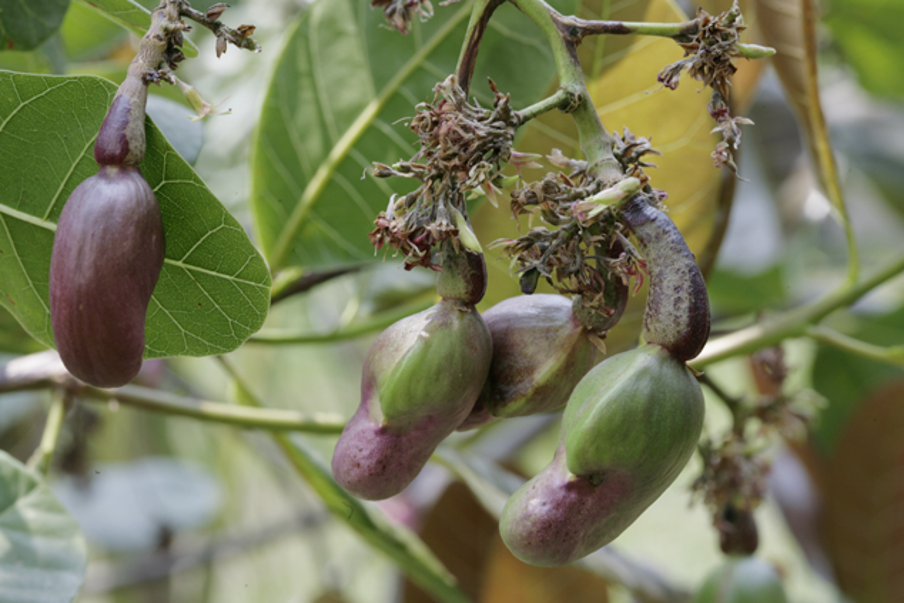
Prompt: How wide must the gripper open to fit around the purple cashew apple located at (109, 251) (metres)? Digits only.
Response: 0.018

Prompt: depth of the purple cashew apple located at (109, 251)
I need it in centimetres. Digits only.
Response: 21.1

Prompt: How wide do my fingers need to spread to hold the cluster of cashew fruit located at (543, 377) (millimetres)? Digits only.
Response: 63

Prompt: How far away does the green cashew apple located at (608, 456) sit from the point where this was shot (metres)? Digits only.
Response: 0.206

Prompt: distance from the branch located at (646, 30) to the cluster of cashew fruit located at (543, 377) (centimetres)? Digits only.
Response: 6.3

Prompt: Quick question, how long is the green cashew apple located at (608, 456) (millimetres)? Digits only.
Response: 40

